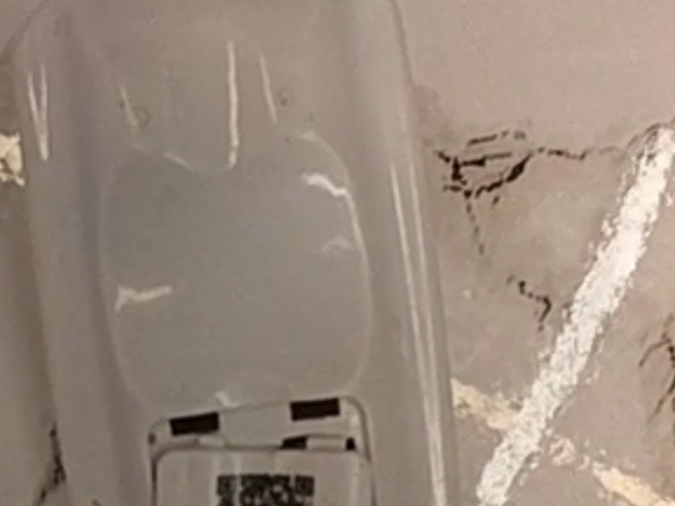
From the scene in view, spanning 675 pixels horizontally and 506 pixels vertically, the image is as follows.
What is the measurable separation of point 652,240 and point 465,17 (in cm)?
4.3

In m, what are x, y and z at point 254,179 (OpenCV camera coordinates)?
(-0.009, -0.008, 0.088)

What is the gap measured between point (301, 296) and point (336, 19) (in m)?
0.032

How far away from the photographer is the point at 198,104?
9.0 centimetres

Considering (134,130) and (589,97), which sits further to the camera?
(589,97)

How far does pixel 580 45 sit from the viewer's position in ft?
0.374

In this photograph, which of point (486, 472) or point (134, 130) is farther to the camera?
point (486, 472)

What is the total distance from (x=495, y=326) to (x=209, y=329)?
44mm

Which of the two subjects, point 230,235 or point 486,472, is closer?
point 230,235

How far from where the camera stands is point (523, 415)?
4.34 inches

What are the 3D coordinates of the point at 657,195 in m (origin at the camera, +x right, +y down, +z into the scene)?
(0.048, -0.010, 0.114)

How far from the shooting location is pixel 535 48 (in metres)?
0.113

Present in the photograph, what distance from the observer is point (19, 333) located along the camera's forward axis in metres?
0.103

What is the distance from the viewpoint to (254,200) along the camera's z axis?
87 mm

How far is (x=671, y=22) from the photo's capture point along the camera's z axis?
116 millimetres

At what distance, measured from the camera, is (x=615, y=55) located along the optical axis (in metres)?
0.114

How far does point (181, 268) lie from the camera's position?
0.088 metres

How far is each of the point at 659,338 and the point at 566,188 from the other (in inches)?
1.05

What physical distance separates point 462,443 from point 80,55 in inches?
2.86

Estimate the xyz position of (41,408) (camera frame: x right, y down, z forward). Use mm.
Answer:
(-41, 21, 103)
